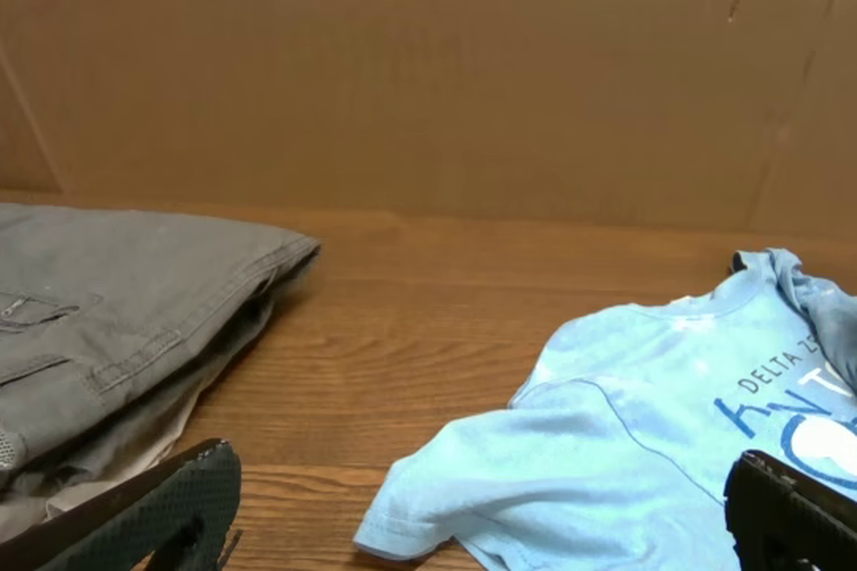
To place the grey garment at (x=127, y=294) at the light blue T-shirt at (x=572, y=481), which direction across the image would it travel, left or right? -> right
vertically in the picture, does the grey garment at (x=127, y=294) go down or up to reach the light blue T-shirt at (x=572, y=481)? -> down
